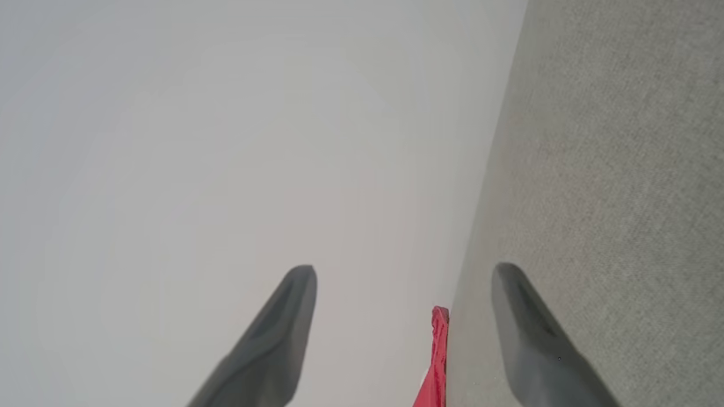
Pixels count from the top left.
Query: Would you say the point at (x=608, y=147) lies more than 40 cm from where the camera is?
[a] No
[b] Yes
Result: a
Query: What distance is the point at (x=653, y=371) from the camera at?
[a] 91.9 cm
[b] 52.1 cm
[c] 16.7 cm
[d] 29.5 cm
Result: c
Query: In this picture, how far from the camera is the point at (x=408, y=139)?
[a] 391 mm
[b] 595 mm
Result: b
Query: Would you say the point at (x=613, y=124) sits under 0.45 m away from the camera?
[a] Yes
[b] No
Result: a
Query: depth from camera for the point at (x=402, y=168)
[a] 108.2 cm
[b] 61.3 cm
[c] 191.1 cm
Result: b
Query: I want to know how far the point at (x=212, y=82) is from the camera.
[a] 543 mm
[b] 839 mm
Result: a
